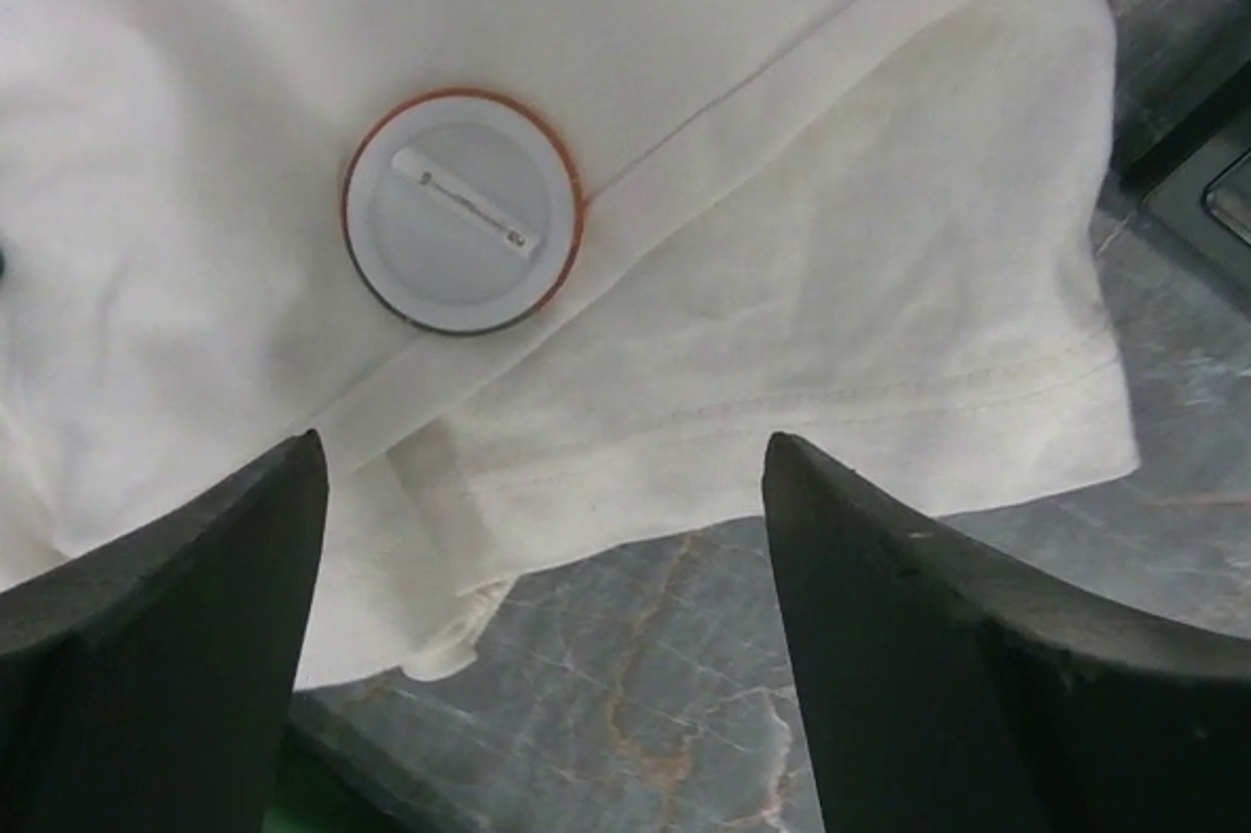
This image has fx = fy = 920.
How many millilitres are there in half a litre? 500 millilitres
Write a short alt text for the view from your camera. A pin badge turned face down on pale cloth, seen between dark gripper fingers.
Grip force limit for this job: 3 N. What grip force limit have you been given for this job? 3 N
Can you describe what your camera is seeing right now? A round pin-back badge lies face down on off-white fabric, which is spread over a grey veined surface, with my two dark gripper fingers in the foreground.
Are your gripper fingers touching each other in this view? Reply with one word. No
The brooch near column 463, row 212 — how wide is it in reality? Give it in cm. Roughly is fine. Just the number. 4
